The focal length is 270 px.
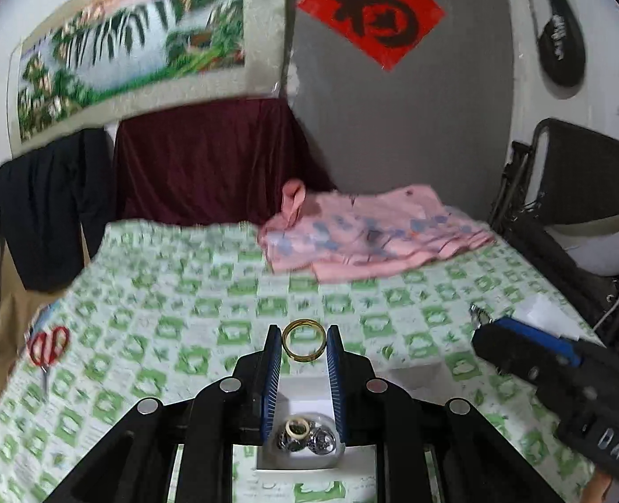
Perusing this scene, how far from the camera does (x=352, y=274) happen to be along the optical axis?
42.7cm

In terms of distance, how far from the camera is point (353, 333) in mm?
334

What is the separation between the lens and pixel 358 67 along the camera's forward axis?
2.063ft

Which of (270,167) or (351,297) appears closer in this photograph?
(351,297)

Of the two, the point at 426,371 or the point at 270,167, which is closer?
the point at 426,371

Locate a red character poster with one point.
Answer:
[372, 13]

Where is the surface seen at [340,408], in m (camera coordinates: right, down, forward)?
(0.010, 0.048, 0.073)

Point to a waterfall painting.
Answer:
[135, 48]

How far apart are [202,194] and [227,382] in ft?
1.837

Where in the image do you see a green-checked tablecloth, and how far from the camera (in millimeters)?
[215, 283], 416 millimeters

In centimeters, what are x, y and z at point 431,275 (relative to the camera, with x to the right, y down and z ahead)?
(21.3, 4.1, 44.1)

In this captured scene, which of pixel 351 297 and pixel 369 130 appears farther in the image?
pixel 369 130

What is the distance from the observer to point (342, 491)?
162 millimetres

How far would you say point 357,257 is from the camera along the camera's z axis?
0.446 m

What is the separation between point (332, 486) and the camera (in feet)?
0.545

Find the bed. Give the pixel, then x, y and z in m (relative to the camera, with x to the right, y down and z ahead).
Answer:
[170, 301], at (-0.211, 0.074, 0.372)

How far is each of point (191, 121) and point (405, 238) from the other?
503 millimetres

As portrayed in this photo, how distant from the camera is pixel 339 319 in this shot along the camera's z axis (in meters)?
0.357

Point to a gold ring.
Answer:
(304,341)

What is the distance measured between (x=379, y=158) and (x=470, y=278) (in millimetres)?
463

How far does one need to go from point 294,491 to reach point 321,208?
602 mm

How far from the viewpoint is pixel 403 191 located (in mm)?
763
